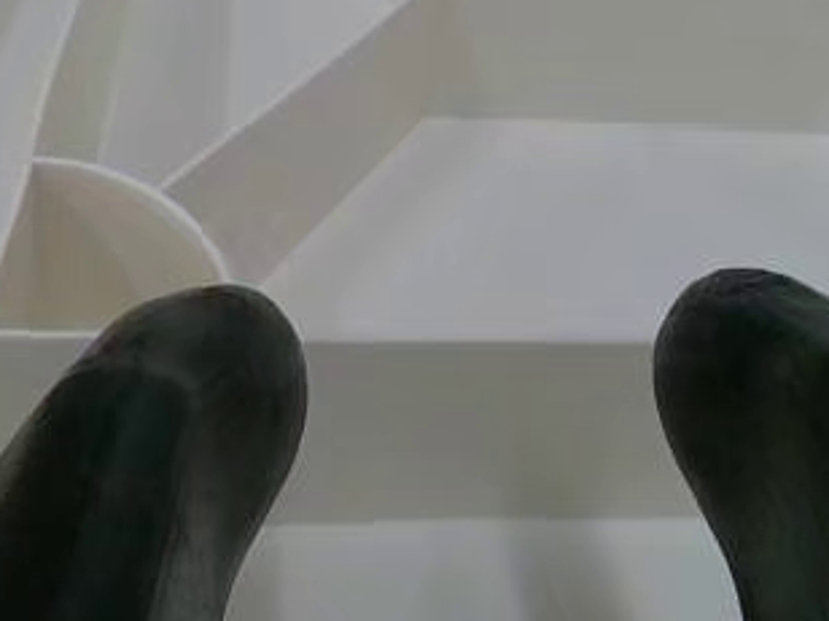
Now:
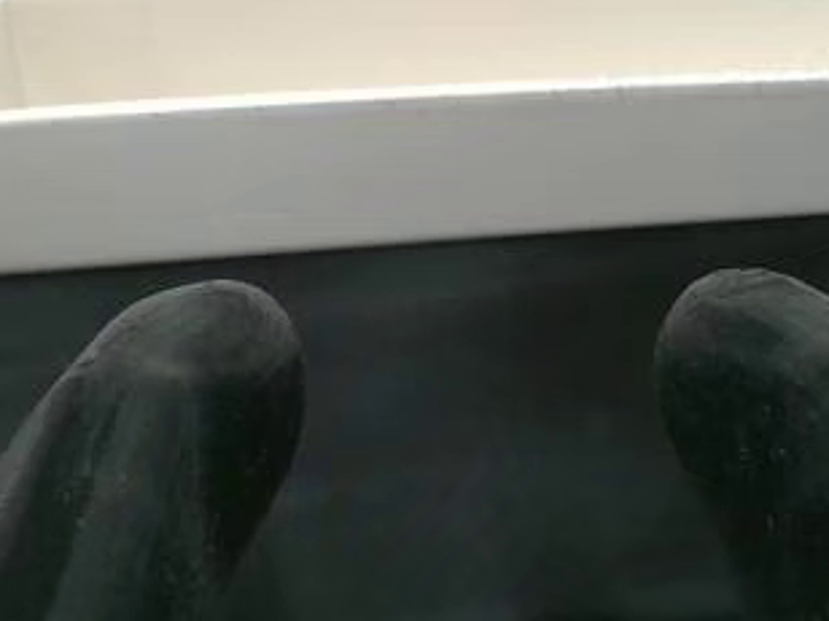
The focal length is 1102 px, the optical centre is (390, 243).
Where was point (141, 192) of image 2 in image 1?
out of view
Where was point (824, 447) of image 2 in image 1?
on the gripper
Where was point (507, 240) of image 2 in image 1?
out of view
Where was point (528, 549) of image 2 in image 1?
out of view
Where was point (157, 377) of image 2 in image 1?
on the gripper
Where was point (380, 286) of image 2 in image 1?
out of view
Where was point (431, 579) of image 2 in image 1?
out of view
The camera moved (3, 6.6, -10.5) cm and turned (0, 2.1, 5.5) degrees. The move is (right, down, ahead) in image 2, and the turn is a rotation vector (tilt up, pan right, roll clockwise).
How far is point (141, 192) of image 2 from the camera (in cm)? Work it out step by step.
In image 1: out of view, so can't triangulate
Depth ≈ 19.4 cm
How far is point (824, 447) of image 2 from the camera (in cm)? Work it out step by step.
In image 1: it moves with the camera, so can't triangulate
Depth ≈ 7.2 cm
